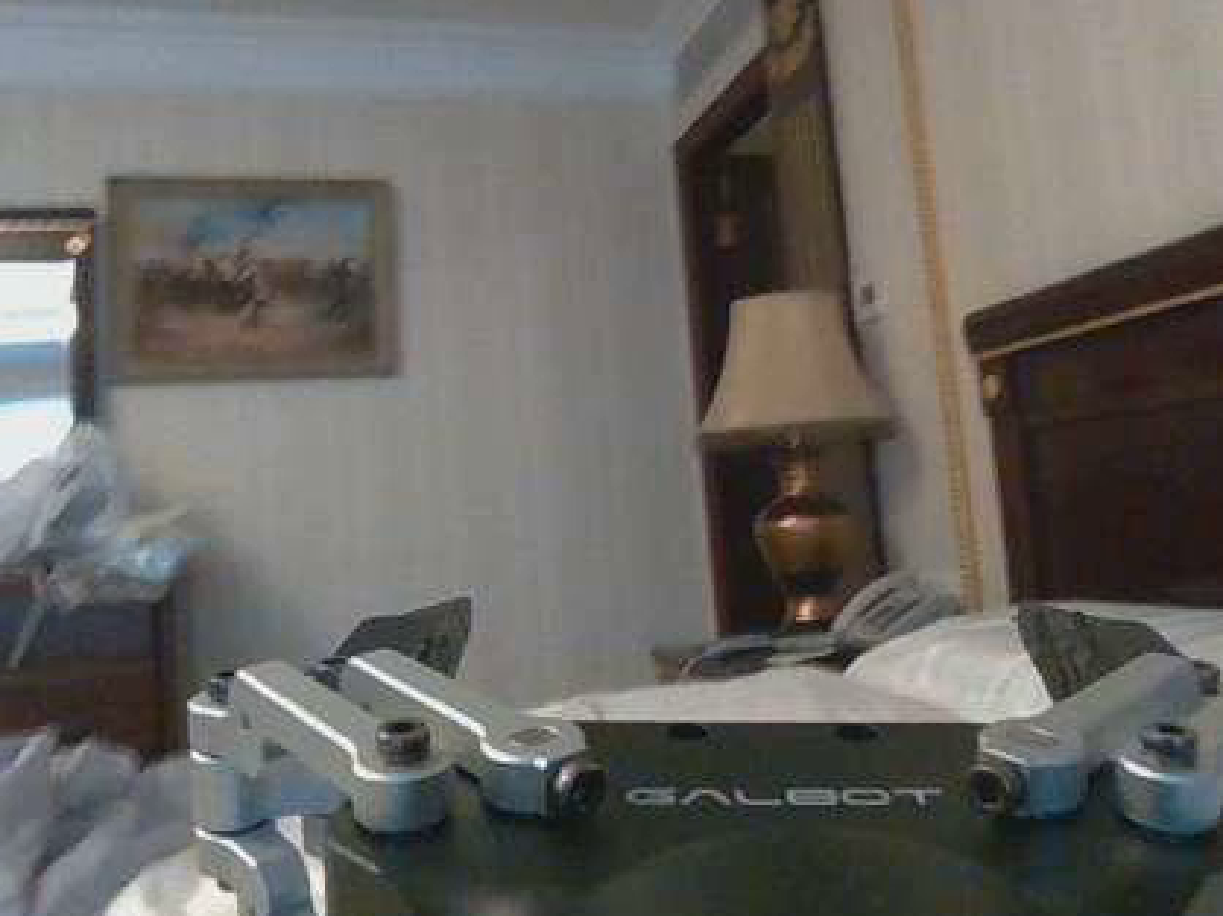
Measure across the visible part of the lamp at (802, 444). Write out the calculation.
True size: about 59.9 cm
Endpoints: (740, 299), (850, 554)
Size in pixels = sqrt((850 - 740)^2 + (554 - 299)^2) = 278 px
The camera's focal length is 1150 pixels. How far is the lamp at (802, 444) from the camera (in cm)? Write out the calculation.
Depth = focal length * true size / size in pixels = 1150 * 59.9 / 278 = 247.8 cm
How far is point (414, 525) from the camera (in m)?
3.470
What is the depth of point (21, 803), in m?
1.006
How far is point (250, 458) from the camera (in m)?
3.356
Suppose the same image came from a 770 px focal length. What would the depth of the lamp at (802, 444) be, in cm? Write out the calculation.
Depth = focal length * true size / size in pixels = 770 * 59.9 / 278 = 165.9 cm
